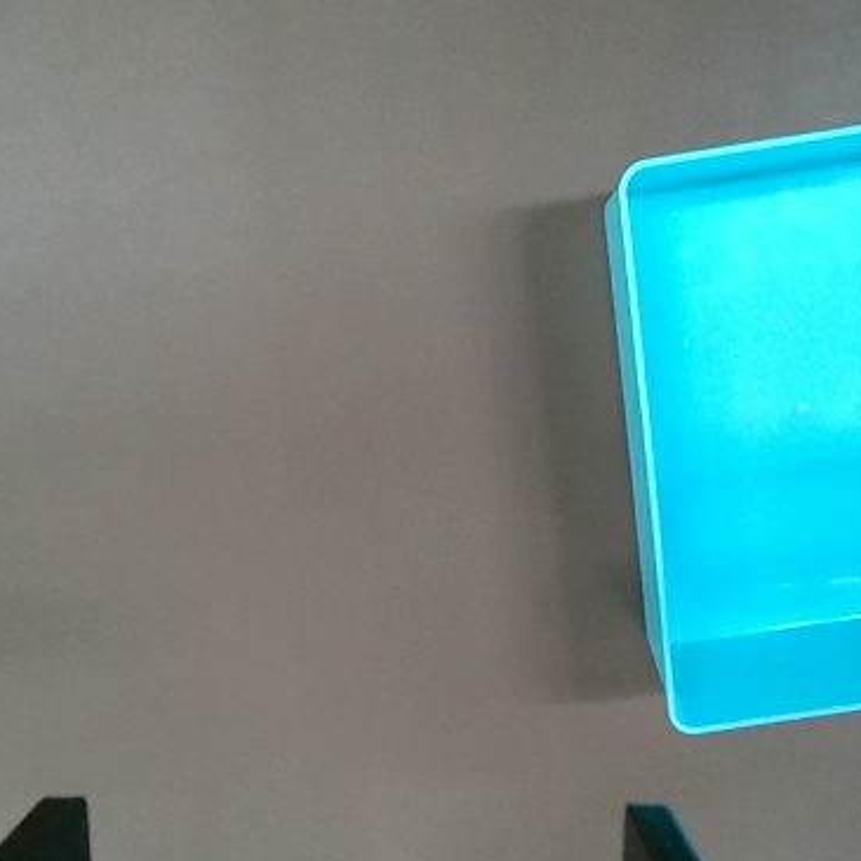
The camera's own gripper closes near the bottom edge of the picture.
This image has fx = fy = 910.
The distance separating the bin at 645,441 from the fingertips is 370 mm.
